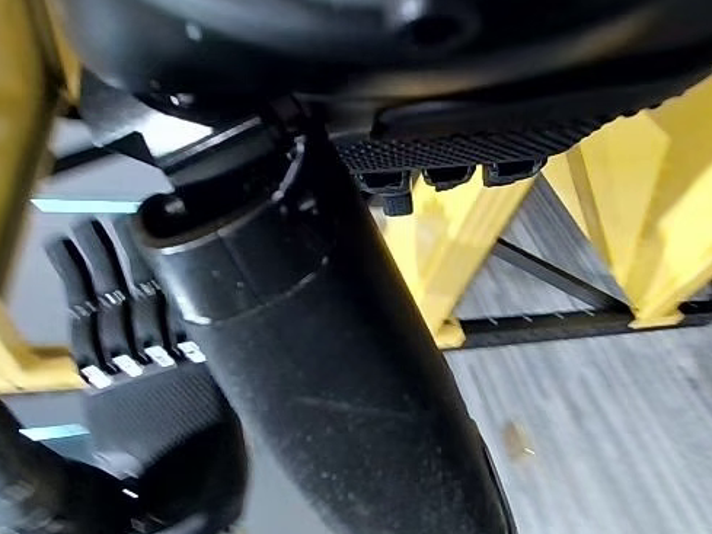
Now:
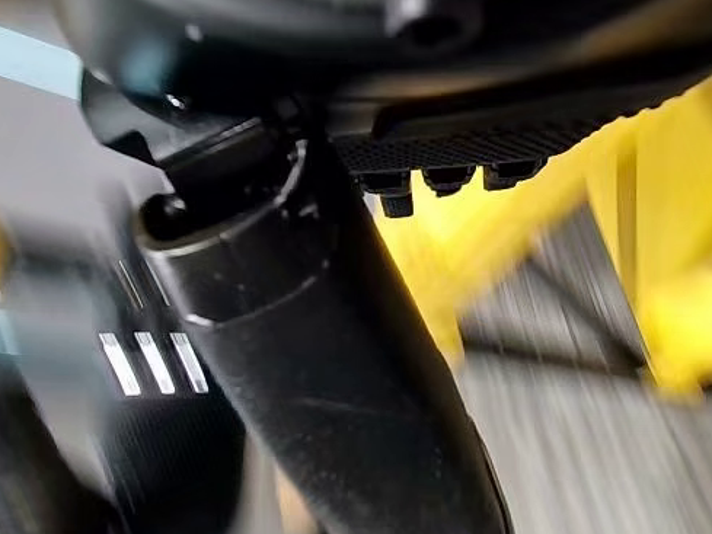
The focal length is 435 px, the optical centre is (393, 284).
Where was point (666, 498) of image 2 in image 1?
[682, 417]
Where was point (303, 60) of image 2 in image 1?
on the gripper
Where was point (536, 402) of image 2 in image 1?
[552, 362]
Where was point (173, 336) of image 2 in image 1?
hidden
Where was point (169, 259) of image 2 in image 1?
on the gripper
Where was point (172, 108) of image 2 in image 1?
on the gripper
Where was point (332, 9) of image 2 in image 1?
on the gripper
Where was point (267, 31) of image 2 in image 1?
on the gripper
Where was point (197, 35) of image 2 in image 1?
on the gripper
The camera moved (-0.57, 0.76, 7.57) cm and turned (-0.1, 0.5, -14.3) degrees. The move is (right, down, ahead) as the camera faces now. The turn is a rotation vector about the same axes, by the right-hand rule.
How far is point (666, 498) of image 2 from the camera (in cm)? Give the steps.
In image 1: (682, 417)
Lens distortion: small
With the camera's turn undone = (682, 417) rotated by (0.1, -0.5, 14.3) degrees = (635, 482)
Disparity in x = 635 - 666 = -31 px
Pixels from centre = 635 - 393 = 242 px
Depth = (focal length * move right - pixels from centre * move ahead) / disparity = (435 * (-0.57) - 242 * 7.57) / (-31) = (-247.95 - 1831.94) / (-31) = -2079.89 / (-31) = 67.1 cm
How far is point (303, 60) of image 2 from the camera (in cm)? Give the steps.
In image 1: it moves with the camera, so can't triangulate
Depth by eye: about 4.8 cm
